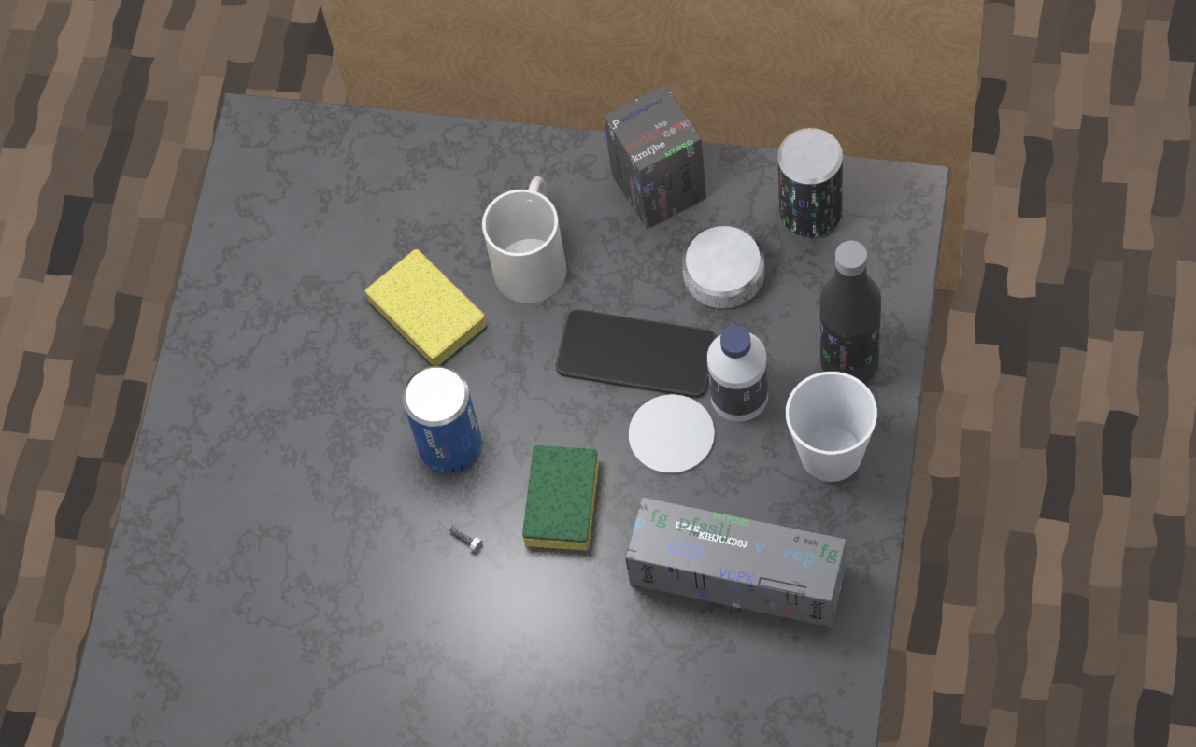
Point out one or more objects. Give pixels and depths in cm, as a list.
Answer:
- can (442,418): 275.3 cm
- sponge (561,498): 280.9 cm

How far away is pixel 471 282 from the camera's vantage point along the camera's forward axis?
9.694 ft

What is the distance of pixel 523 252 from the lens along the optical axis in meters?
2.96

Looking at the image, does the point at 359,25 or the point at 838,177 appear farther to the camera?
the point at 359,25

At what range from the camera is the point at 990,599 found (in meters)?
3.70

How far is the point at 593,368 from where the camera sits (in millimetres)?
2891

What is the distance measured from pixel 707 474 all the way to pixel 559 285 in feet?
0.88

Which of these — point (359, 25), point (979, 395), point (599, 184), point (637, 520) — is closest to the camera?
point (637, 520)

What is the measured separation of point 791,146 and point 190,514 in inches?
28.35

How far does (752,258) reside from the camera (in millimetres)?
2902

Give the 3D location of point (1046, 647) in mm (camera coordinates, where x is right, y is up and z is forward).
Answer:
(587, -359, 3668)

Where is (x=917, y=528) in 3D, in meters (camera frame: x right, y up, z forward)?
(0.427, -0.208, 3.754)

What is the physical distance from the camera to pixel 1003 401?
3825 millimetres

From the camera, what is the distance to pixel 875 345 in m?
2.81

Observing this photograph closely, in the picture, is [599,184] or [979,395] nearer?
[599,184]

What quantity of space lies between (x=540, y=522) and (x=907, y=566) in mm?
1050

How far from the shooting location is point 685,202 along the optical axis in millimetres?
2959

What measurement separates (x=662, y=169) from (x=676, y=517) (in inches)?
14.76
